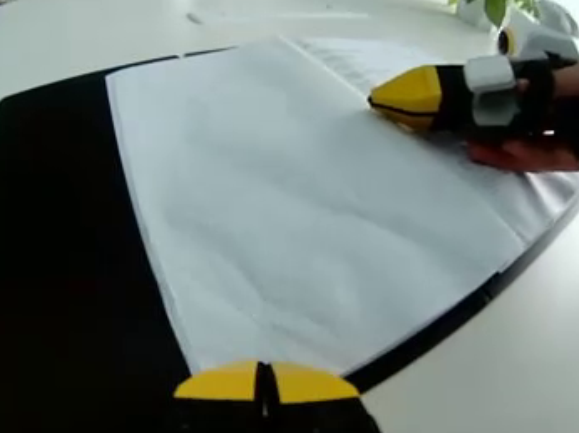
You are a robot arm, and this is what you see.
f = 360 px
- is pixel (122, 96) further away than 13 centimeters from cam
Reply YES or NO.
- YES
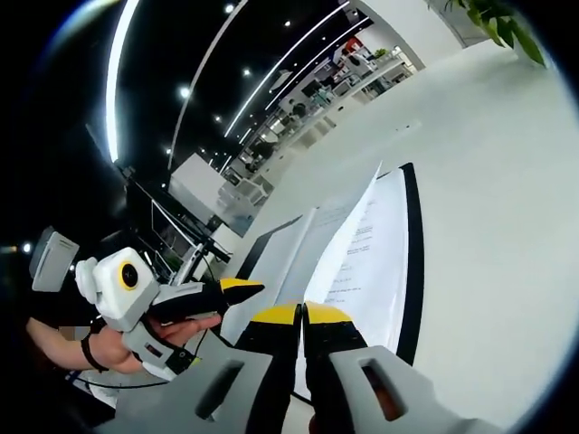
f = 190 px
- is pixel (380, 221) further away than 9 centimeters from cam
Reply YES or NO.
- YES
